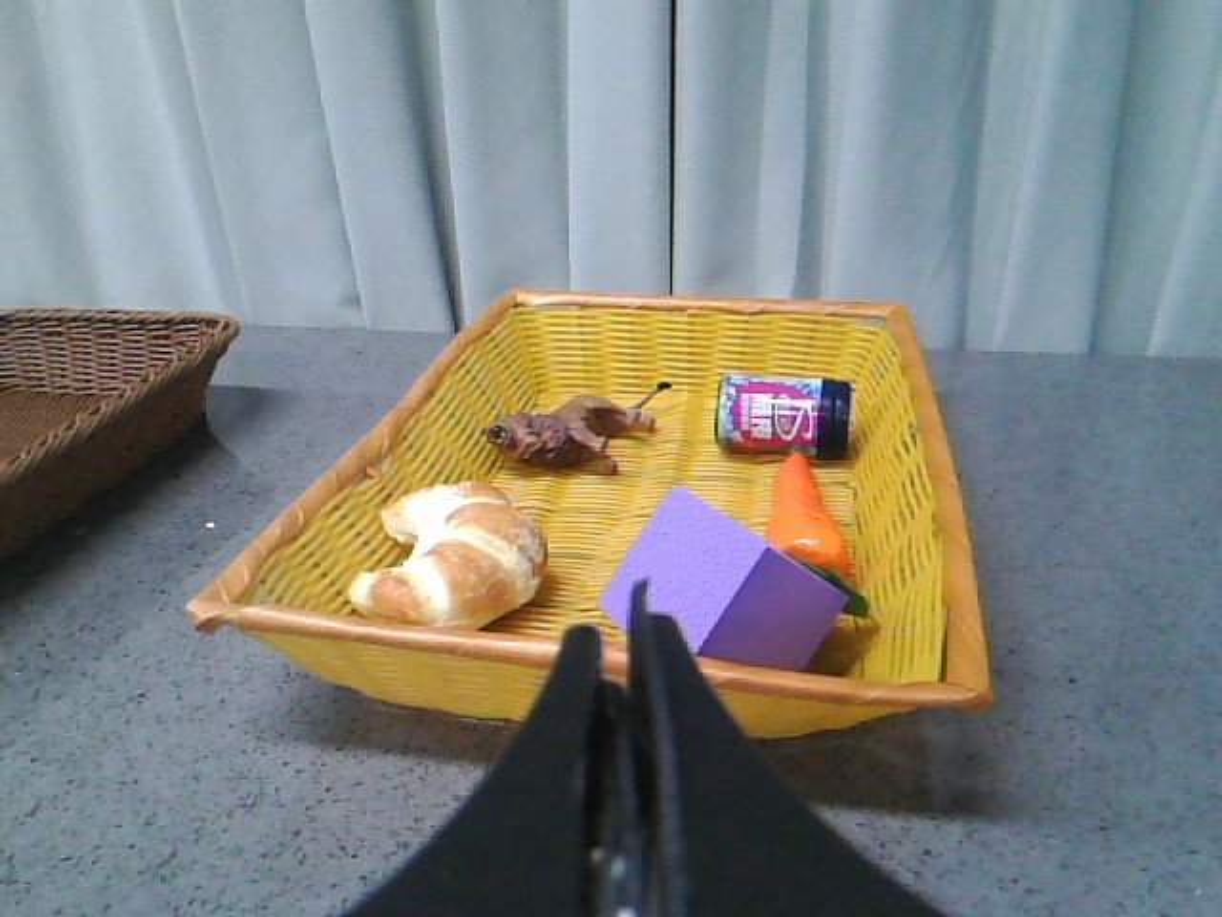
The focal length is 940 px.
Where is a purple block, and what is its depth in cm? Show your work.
Pixel: (745, 602)
Endpoints: (634, 544), (810, 656)
Apparent span = √((810 − 634)² + (656 − 544)²) = 209 px
Actual span ≈ 8.1 cm
Depth = focal length × actual span ÷ apparent span = 940 × 8.1 ÷ 209 = 36.4 cm
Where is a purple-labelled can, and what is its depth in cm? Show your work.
Pixel: (766, 411)
Endpoints: (717, 412), (849, 420)
Apparent span = √((849 − 717)² + (420 − 412)²) = 132 px
Actual span ≈ 7.6 cm
Depth = focal length × actual span ÷ apparent span = 940 × 7.6 ÷ 132 = 54.1 cm
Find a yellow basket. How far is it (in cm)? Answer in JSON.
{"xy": [541, 348], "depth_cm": 66.9}
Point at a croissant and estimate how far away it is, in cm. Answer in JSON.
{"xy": [478, 564], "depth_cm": 40.9}
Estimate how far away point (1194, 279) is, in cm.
71.3
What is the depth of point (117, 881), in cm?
32.8
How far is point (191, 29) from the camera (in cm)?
74.9
